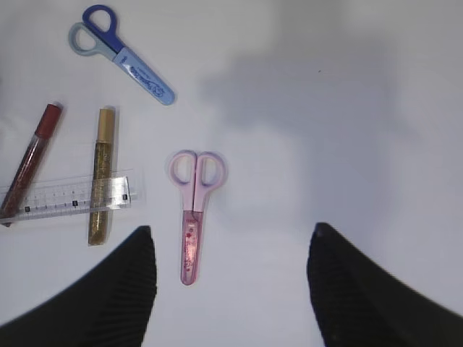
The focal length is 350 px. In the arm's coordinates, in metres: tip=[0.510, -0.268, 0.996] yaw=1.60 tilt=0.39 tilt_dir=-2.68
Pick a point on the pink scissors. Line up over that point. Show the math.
Pink scissors: at (195, 191)
Where the gripper would land: (264, 171)
Error right in the image ≈ -0.064 m
Error up in the image ≈ -0.019 m
Image right, in the arm's axes = (cos(yaw), sin(yaw)) = (cos(1.60), sin(1.60)) = (-0.029, 1.000)
Image up, in the arm's axes = (-sin(yaw), cos(yaw)) = (-1.000, -0.029)
Move = error right × image right + error up × image up = -0.064 × (-0.029, 1.000) + (-0.019) × (-1.000, -0.029) = (0.021, -0.063) m
Target = tip + move = (0.510, -0.268) + (0.021, -0.063) = (0.531, -0.331) m
Distance to move = √(0.021² + (-0.063)²) = 0.066 m
Lined up already (within 0.02 m)? 0.066 ≥ 0.02, so no
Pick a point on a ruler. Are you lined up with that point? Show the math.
Ruler: at (65, 196)
Where the gripper would land: (264, 171)
Error right in the image ≈ -0.191 m
Error up in the image ≈ -0.025 m
Image right, in the arm's axes = (cos(yaw), sin(yaw)) = (cos(1.60), sin(1.60)) = (-0.029, 1.000)
Image up, in the arm's axes = (-sin(yaw), cos(yaw)) = (-1.000, -0.029)
Move = error right × image right + error up × image up = -0.191 × (-0.029, 1.000) + (-0.025) × (-1.000, -0.029) = (0.031, -0.190) m
Target = tip + move = (0.510, -0.268) + (0.031, -0.190) = (0.541, -0.458) m
Distance to move = √(0.031² + (-0.190)²) = 0.193 m
Lined up (within 0.02 m)? 0.193 ≥ 0.02, so no
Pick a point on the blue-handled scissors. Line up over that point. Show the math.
Blue-handled scissors: at (108, 45)
Where the gripper would land: (264, 171)
Error right in the image ≈ -0.149 m
Error up in the image ≈ 0.118 m
Image right, in the arm's axes = (cos(yaw), sin(yaw)) = (cos(1.60), sin(1.60)) = (-0.029, 1.000)
Image up, in the arm's axes = (-sin(yaw), cos(yaw)) = (-1.000, -0.029)
Move = error right × image right + error up × image up = -0.149 × (-0.029, 1.000) + 0.118 × (-1.000, -0.029) = (-0.114, -0.152) m
Target = tip + move = (0.510, -0.268) + (-0.114, -0.152) = (0.396, -0.420) m
Distance to move = √((-0.114)² + (-0.152)²) = 0.190 m
Lined up already (within 0.02 m)? 0.190 ≥ 0.02, so no
